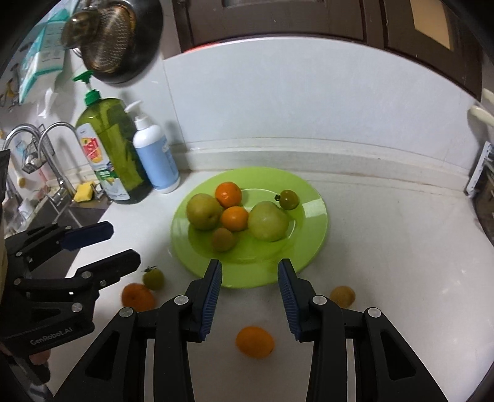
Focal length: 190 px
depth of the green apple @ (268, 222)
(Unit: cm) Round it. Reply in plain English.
Seen from the camera, the green apple @ (268, 222) lies at a depth of 22 cm.

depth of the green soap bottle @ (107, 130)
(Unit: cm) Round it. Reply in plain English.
Seen from the camera, the green soap bottle @ (107, 130) lies at a depth of 24 cm.

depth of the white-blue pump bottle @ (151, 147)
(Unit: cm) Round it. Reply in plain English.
Seen from the camera, the white-blue pump bottle @ (151, 147) lies at a depth of 28 cm.

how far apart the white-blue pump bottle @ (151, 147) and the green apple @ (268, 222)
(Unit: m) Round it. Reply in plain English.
The white-blue pump bottle @ (151, 147) and the green apple @ (268, 222) sit about 0.23 m from each other.

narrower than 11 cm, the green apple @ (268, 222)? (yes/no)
Yes.

